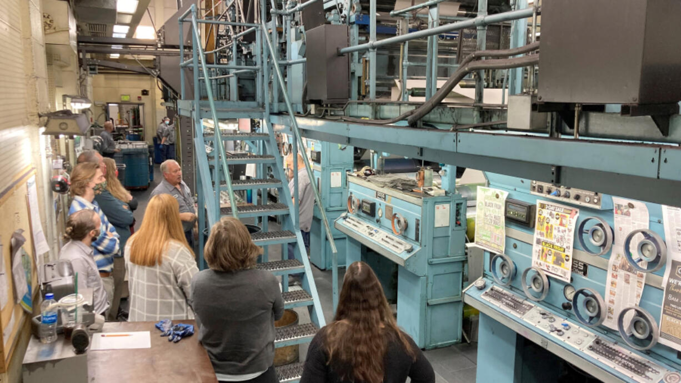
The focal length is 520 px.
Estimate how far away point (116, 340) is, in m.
3.039
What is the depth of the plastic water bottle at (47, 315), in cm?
277.0
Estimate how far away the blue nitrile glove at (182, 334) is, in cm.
316.8
